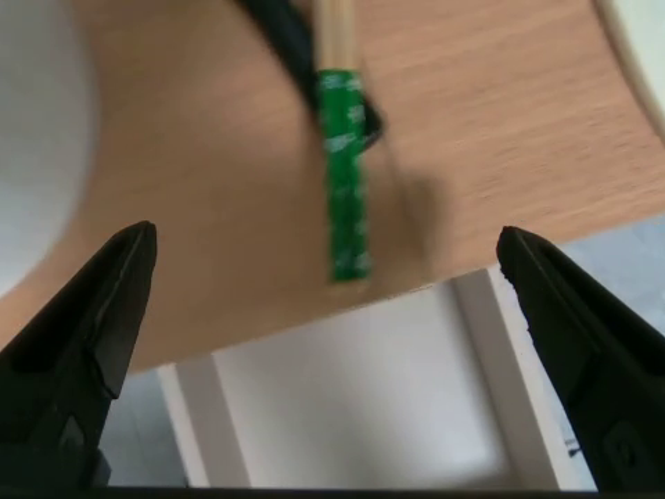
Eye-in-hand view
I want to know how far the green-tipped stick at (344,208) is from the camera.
0.165 metres
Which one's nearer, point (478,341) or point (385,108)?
point (385,108)
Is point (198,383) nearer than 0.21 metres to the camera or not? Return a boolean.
false
